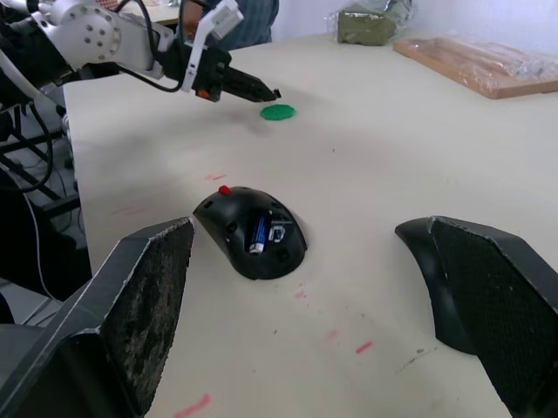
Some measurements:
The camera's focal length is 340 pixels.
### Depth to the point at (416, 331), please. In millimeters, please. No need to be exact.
204 mm, roughly.

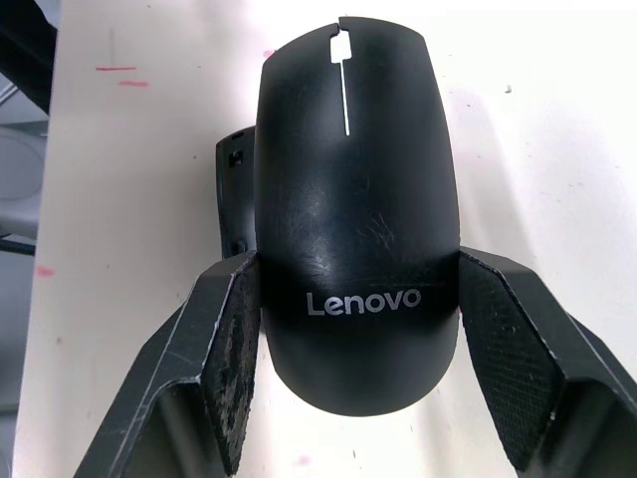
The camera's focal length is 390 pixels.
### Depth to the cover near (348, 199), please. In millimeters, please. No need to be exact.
90 mm, roughly.

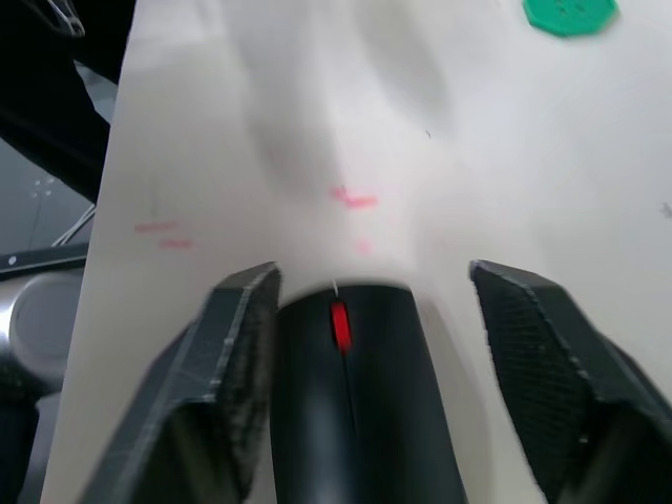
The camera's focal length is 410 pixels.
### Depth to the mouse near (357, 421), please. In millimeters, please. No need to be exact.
122 mm, roughly.

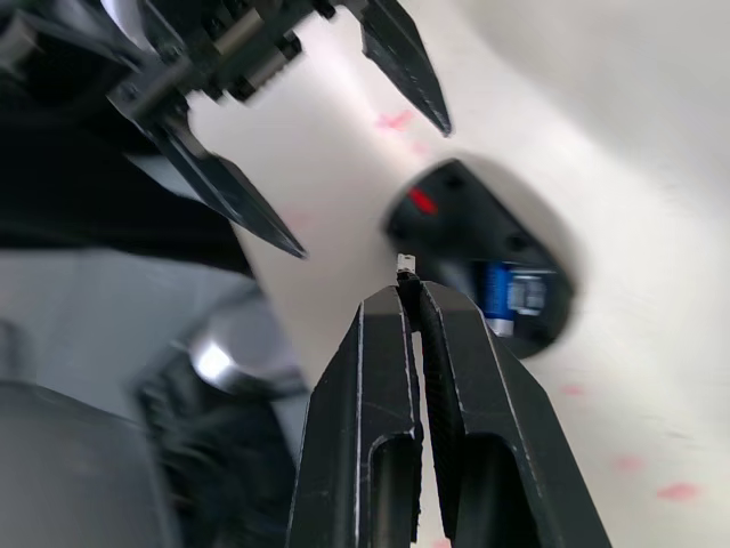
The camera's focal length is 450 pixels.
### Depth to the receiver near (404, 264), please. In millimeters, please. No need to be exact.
110 mm, roughly.

